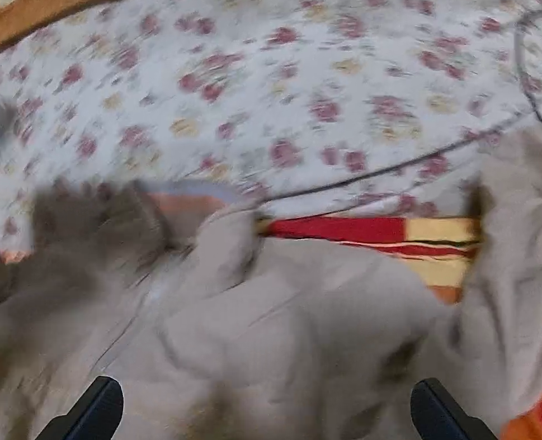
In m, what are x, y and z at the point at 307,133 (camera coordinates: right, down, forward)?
(0.035, -0.083, 0.322)

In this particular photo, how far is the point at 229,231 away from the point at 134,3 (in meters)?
0.312

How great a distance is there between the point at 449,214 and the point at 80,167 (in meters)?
0.404

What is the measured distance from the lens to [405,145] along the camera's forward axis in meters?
0.311

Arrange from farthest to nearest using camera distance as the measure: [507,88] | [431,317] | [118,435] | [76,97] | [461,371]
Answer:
[76,97] → [507,88] → [431,317] → [118,435] → [461,371]

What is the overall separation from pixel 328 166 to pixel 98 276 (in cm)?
23.4

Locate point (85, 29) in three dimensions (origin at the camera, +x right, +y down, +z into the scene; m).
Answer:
(-0.225, -0.251, 0.339)

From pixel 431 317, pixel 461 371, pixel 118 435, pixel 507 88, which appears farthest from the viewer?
pixel 507 88

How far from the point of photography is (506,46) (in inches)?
11.88

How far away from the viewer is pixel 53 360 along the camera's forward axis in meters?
0.202

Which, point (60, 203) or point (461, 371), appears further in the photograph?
point (60, 203)

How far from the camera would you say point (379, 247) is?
0.988 feet

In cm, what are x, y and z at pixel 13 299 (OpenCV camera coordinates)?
(-24.9, 6.5, 25.8)

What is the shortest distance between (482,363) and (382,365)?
5.2 centimetres

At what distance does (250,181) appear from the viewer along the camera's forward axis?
329 mm

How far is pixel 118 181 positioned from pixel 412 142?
300mm

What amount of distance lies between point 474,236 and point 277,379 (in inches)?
9.27

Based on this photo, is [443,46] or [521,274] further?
[443,46]

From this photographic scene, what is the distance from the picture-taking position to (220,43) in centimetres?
34.9

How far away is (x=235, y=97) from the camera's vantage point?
33.1 cm

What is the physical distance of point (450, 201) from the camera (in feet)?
1.060

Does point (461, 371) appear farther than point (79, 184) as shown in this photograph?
No

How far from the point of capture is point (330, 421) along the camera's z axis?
0.131 m
